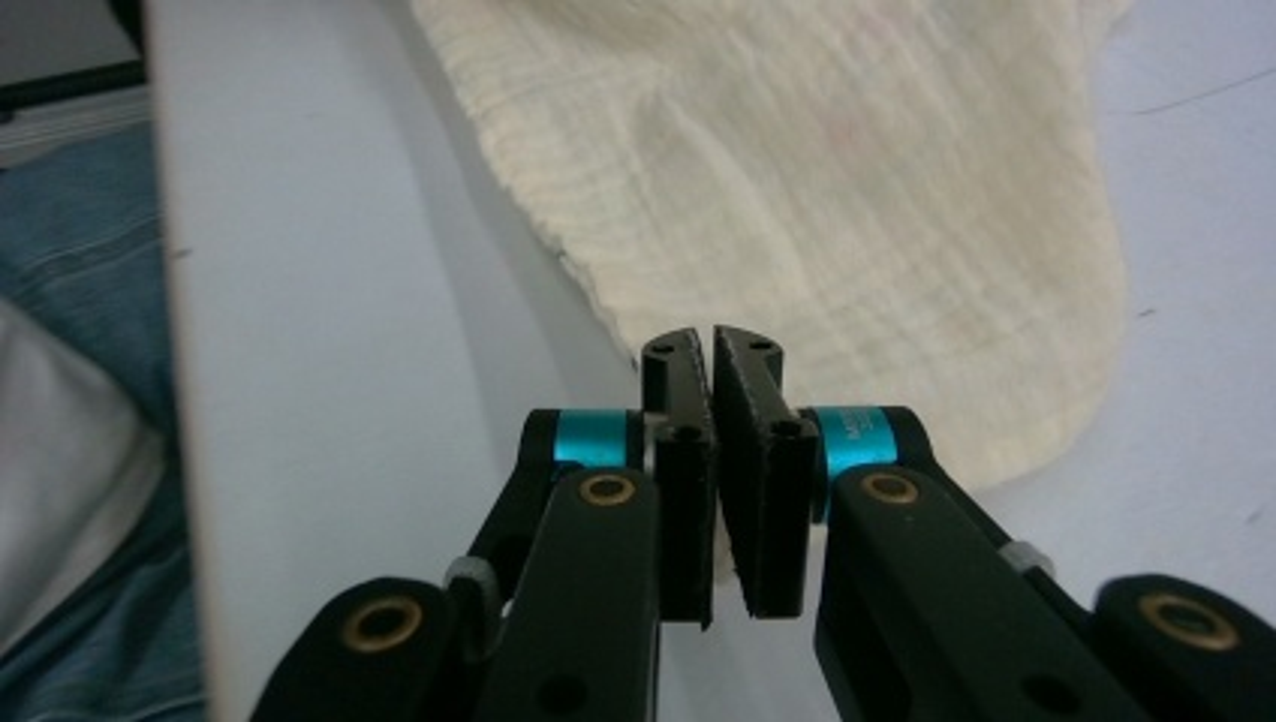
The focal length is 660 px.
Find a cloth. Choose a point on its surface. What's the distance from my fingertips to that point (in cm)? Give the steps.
Where the fingertips would meet: at (688, 398), depth ≈ 11.2 cm
Cloth: at (799, 169), depth ≈ 18.7 cm
Forward = object depth − fingertip depth = 18.7 − 11.2 = 7.5 cm
Right of the fingertips ≈ 3.8 cm
Down from the fingertips ≈ -6.1 cm
Distance = √(forward² + right² + down²) = √(7.5² + 3.8² + (-6.1)²) = 10.4 cm
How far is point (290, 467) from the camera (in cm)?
14.6
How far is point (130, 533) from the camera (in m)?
0.244
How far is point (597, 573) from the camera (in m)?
0.058
